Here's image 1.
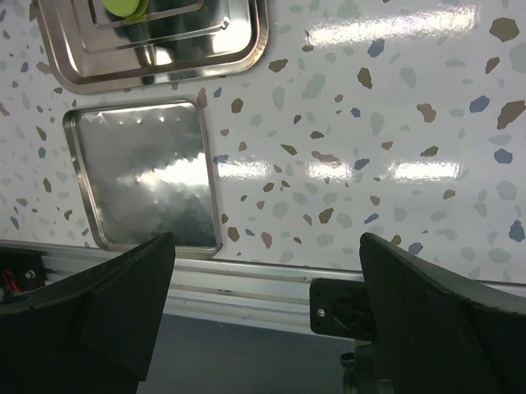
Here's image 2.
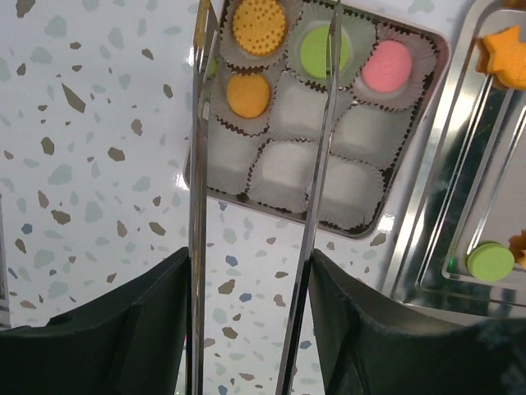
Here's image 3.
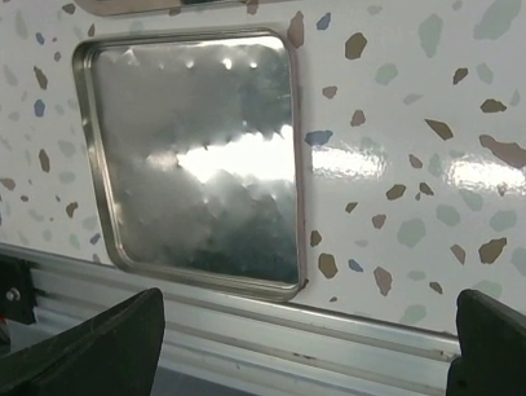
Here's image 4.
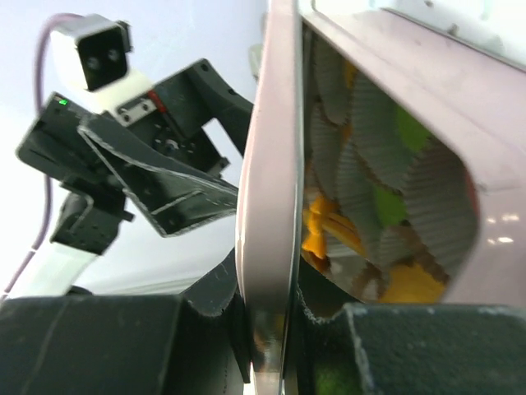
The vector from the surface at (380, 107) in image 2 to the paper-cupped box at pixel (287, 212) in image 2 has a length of 5.1 inches.
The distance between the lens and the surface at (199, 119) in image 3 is 14.7 inches.
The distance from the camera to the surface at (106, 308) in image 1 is 3.4 inches.
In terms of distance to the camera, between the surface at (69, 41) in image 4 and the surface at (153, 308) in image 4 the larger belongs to the surface at (69, 41) in image 4.
